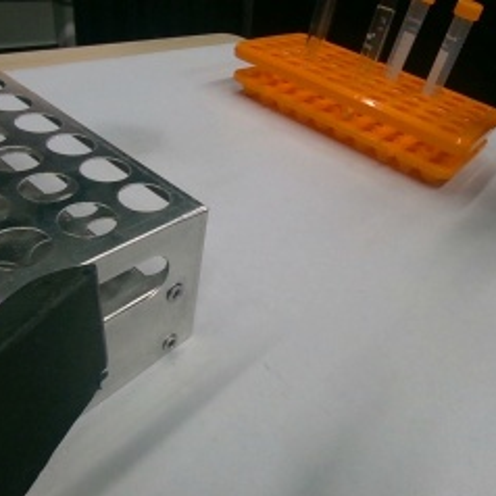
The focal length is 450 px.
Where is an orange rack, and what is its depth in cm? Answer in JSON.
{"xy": [417, 130], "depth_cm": 36.6}
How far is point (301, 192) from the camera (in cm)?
33.5
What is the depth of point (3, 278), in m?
0.123
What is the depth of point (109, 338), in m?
0.164
